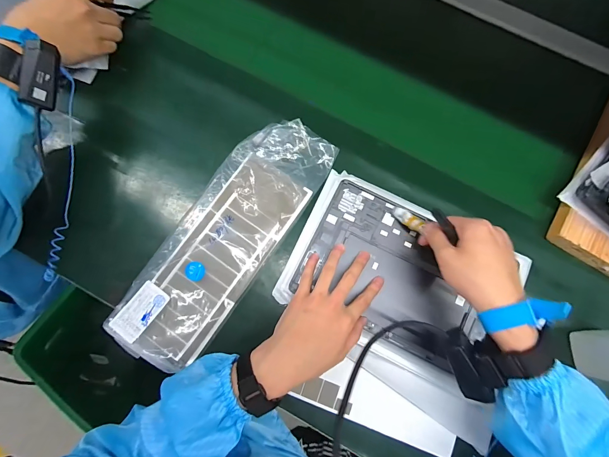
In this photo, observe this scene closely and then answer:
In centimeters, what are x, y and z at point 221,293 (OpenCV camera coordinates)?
(-10.9, 8.6, 40.3)

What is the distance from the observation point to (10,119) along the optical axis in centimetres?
35.1

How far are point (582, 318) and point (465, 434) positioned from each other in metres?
0.237

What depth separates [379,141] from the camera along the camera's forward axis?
0.466 metres

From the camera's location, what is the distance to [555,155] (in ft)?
1.589

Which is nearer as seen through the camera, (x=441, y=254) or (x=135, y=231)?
(x=441, y=254)

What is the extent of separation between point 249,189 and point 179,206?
10.2 centimetres

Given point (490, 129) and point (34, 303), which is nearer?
point (490, 129)

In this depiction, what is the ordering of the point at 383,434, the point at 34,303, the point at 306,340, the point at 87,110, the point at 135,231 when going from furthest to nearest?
the point at 34,303, the point at 87,110, the point at 135,231, the point at 383,434, the point at 306,340

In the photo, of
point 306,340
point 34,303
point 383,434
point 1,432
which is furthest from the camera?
point 1,432

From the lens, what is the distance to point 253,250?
1.360ft

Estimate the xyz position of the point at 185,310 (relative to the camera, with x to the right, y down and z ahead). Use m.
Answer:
(-0.153, 0.107, 0.392)

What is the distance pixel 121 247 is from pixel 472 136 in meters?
0.546

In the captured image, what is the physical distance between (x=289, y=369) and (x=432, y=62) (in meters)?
0.767

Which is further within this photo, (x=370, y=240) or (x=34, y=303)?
(x=34, y=303)

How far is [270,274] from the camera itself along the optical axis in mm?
422

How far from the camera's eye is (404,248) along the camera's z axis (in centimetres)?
41.7

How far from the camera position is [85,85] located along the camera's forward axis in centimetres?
46.0

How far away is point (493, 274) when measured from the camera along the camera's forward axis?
29.7 centimetres

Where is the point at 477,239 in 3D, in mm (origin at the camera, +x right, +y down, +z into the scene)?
(172, 12, 312)

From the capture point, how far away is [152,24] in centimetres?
50.7

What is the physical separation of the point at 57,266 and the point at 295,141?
368 mm

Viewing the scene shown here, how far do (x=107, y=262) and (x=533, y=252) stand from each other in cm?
58.6
